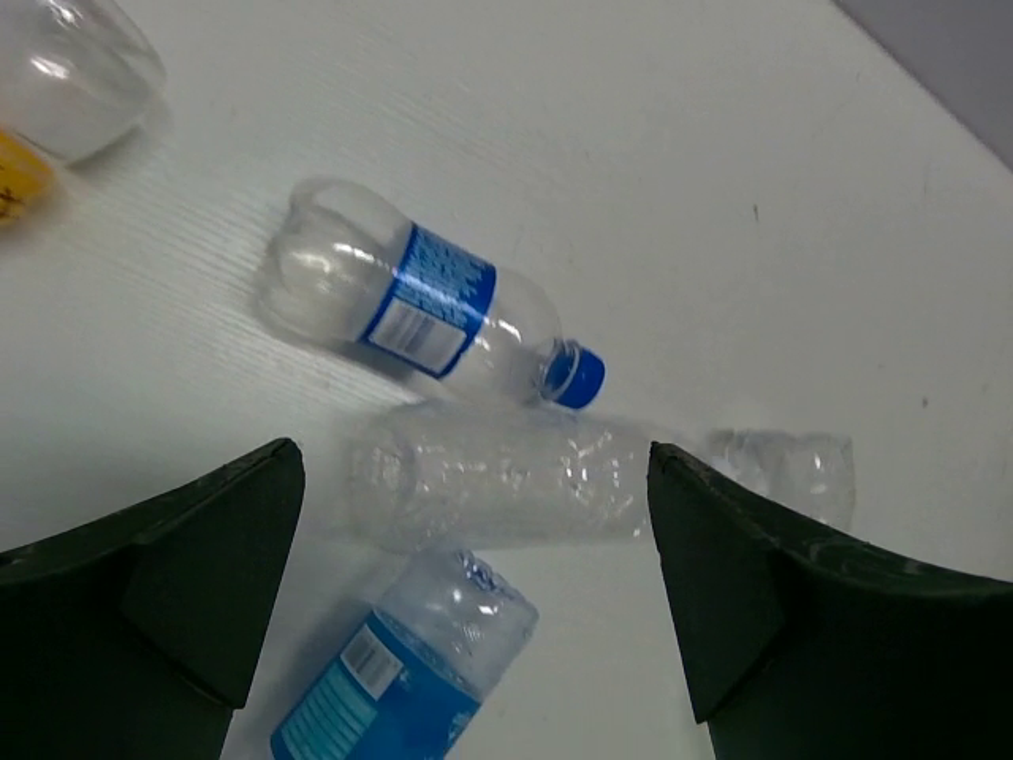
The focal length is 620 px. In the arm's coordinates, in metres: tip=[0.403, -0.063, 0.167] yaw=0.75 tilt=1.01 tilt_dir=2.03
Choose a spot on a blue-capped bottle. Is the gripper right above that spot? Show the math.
Blue-capped bottle: at (426, 301)
Spot straight below the gripper: (344, 440)
Error right in the image ≈ 0.019 m
Error up in the image ≈ 0.056 m
Image right, in the arm's axes = (cos(yaw), sin(yaw)) = (cos(0.75), sin(0.75)) = (0.732, 0.682)
Image up, in the arm's axes = (-sin(yaw), cos(yaw)) = (-0.682, 0.732)
Move = error right * image right + error up * image up = 0.019 * (0.732, 0.682) + 0.056 * (-0.682, 0.732) = (-0.024, 0.054) m
Goal = tip + move = (0.403, -0.063) + (-0.024, 0.054) = (0.379, -0.009) m
Distance to move = sqrt((-0.024)^2 + 0.054^2) = 0.059 m
Lined up (within 0.02 m)? 0.059 >= 0.02, so no
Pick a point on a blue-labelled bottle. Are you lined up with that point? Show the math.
Blue-labelled bottle: at (404, 673)
Spot straight below the gripper: (344, 440)
Error right in the image ≈ 0.015 m
Error up in the image ≈ -0.090 m
Image right, in the arm's axes = (cos(yaw), sin(yaw)) = (cos(0.75), sin(0.75)) = (0.732, 0.682)
Image up, in the arm's axes = (-sin(yaw), cos(yaw)) = (-0.682, 0.732)
Move = error right * image right + error up * image up = 0.015 * (0.732, 0.682) + (-0.090) * (-0.682, 0.732) = (0.072, -0.056) m
Goal = tip + move = (0.403, -0.063) + (0.072, -0.056) = (0.475, -0.119) m
Distance to move = sqrt(0.072^2 + (-0.056)^2) = 0.091 m
Lined up (within 0.02 m)? 0.091 >= 0.02, so no
